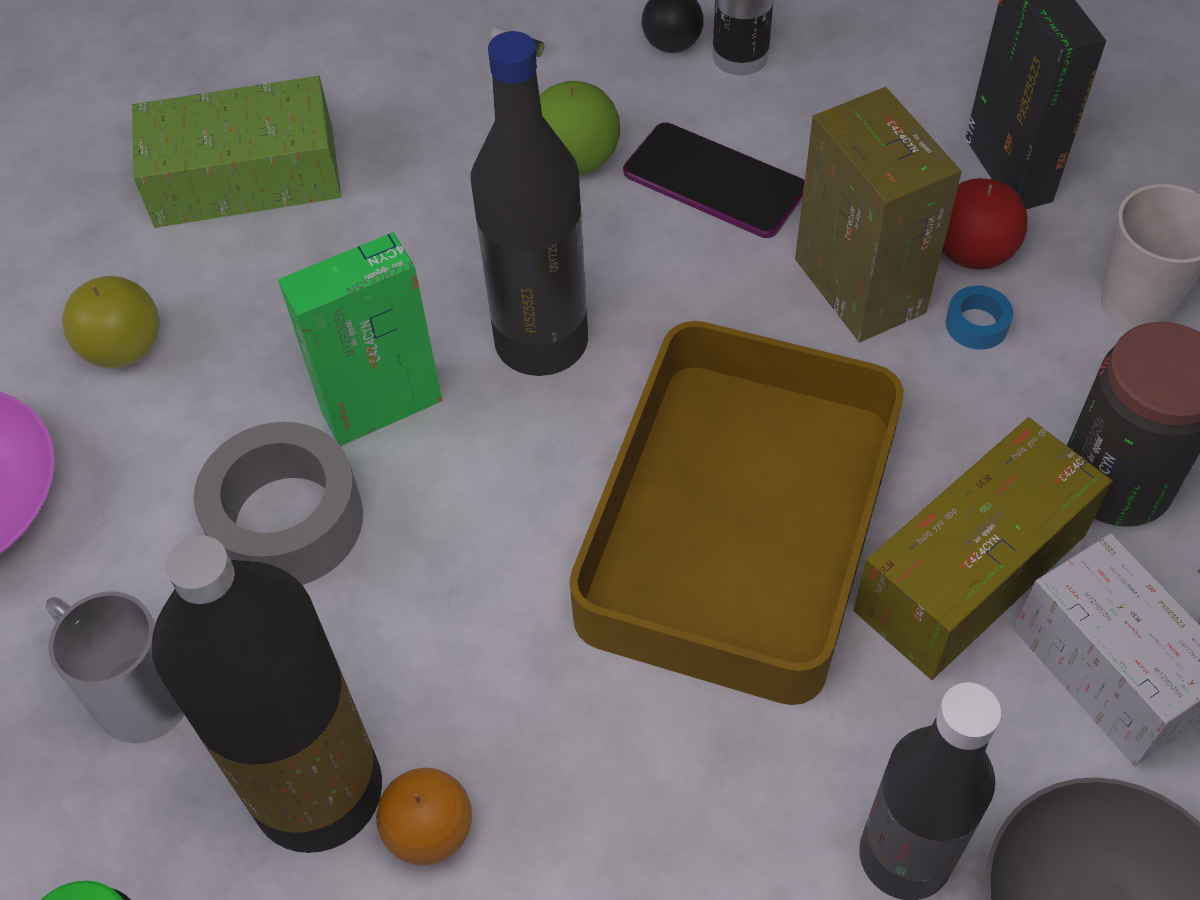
For pixel column 987, row 20 and the box at pixel column 363, row 337, which is farther from the camera? -> pixel column 987, row 20
distance camera pixel column 109, row 514
I need it in millimeters. Leave out the unit. -> 1106
Where along the depth axis is the bottle at pixel column 529, row 222, counting from the camera? I need it in millimeters. Leave out the unit. -> 1016
distance from the bottle at pixel column 529, row 222 to the box at pixel column 363, row 337? I need it in millimeters. Leave out the unit. -> 146
Distance from camera: which is greater, the phone at pixel column 715, row 179 or pixel column 1161, row 669? -> phone at pixel column 715, row 179
what's the real distance the phone at pixel column 715, row 179 to pixel column 1010, row 4
I need it in millimeters. Leave out the unit. -> 275
Report the point-to-point distance between pixel column 109, row 514 and pixel column 705, row 870. I need it in millimeters. Leave out the unit. -> 515
How far do you reckon pixel column 987, row 20 is from pixel column 357, row 315? I need it in millimeters. Leave out the unit. -> 705
